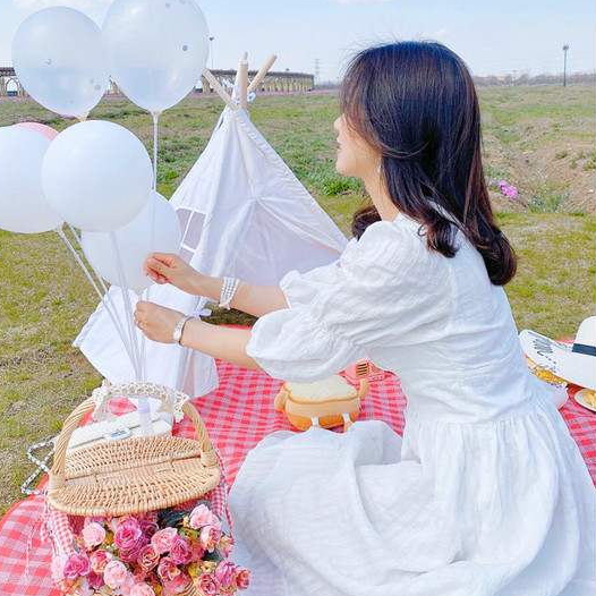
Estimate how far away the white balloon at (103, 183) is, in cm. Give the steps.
Edge pixels: (97, 119), (97, 232)
Actual span ≈ 28.2 cm
Span in pixels = 232 − 119 = 113 px
Focal length ≈ 650 px
Depth = focal length × actual span / span in pixels = 650 × 28.2 / 113 = 162.2 cm
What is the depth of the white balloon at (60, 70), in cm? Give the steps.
Edge pixels: (62, 6), (62, 117)
Actual span ≈ 32.5 cm
Span in pixels = 117 − 6 = 111 px
Depth = focal length × actual span / span in pixels = 650 × 32.5 / 111 = 190.3 cm
